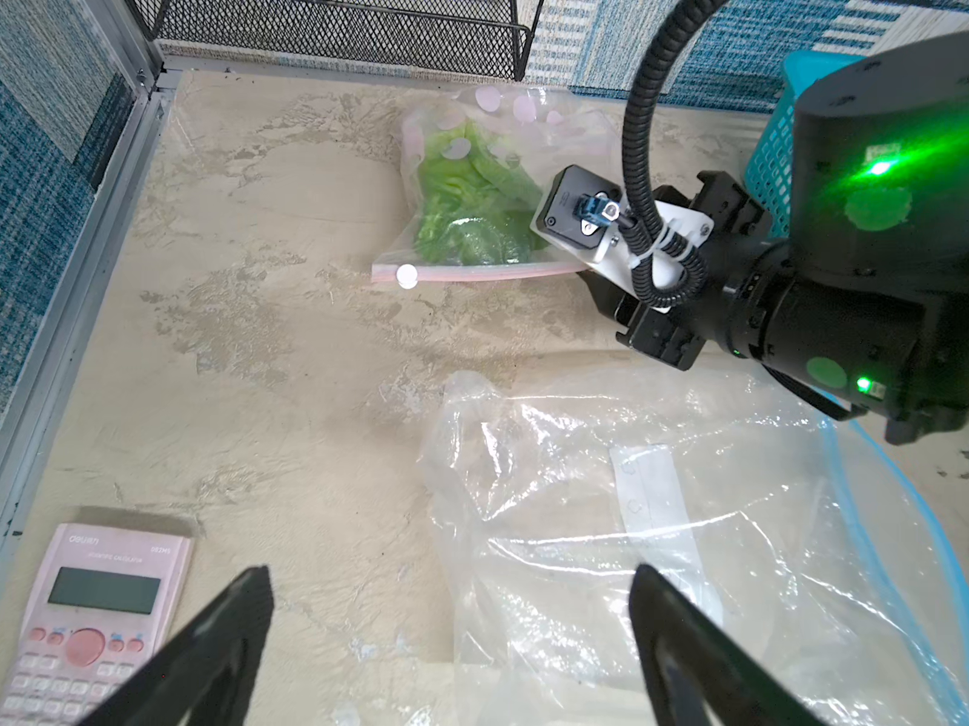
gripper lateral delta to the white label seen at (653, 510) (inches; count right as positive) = 6
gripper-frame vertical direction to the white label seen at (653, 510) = down
